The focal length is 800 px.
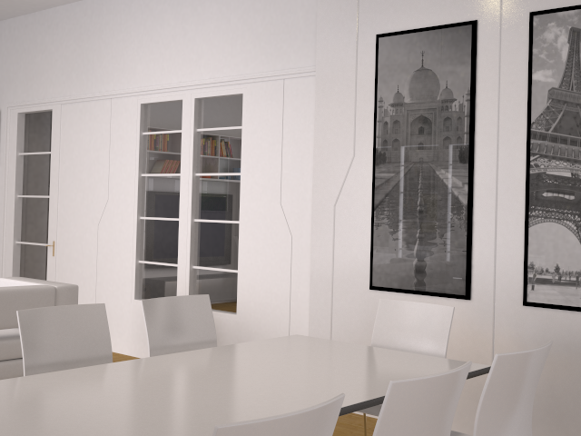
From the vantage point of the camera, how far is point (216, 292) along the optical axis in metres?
6.94

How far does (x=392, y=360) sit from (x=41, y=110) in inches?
241

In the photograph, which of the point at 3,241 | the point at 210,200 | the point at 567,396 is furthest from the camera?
the point at 3,241

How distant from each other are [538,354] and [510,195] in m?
2.02

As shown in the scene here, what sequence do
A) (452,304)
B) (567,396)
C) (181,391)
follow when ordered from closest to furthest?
(181,391) < (567,396) < (452,304)

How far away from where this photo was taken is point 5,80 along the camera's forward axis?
9.23 m

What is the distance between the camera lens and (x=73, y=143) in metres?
8.32

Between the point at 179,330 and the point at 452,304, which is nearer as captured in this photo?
the point at 179,330

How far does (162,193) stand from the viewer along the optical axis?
7428mm

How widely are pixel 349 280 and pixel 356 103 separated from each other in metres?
1.26

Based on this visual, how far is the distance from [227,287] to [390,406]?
14.9 feet

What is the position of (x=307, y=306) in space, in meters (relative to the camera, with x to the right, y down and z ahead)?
(0.13, 0.68, 6.20)

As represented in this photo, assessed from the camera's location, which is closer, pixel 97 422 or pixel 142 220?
pixel 97 422

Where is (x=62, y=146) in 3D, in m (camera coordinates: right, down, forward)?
(-2.38, -0.75, 8.45)

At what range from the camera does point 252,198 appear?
6.60m

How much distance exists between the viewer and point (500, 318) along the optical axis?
495cm

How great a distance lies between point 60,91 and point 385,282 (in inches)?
183

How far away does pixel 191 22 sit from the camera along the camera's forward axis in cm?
713

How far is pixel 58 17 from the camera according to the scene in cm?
854

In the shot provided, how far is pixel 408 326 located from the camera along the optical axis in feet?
14.4

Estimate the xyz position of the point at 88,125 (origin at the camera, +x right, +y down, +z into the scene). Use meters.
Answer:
(-2.04, -0.93, 8.14)

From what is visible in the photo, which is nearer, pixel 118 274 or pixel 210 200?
pixel 210 200

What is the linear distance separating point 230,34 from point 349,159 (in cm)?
181
